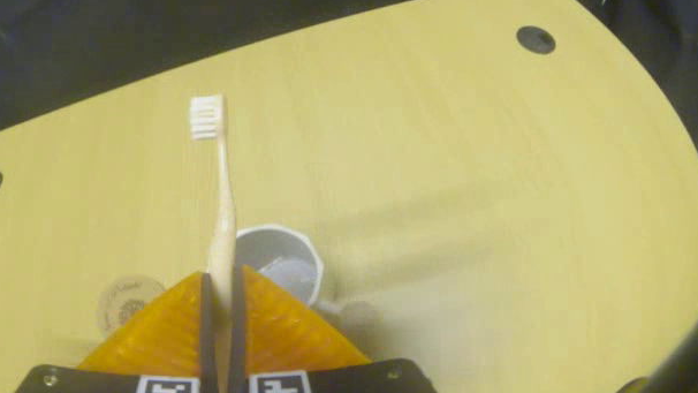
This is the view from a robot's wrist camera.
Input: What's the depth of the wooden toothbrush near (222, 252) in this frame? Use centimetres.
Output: Looks like 15.0 centimetres.
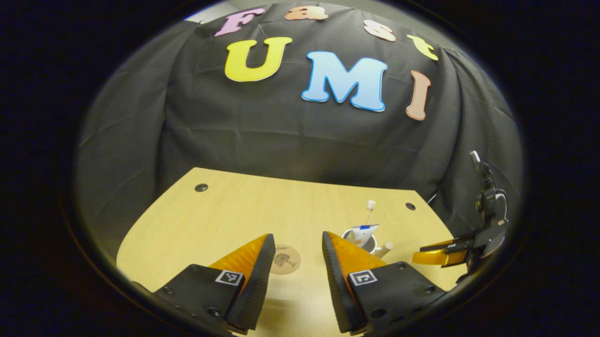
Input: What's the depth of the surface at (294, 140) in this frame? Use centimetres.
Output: Looks like 73.1 centimetres.
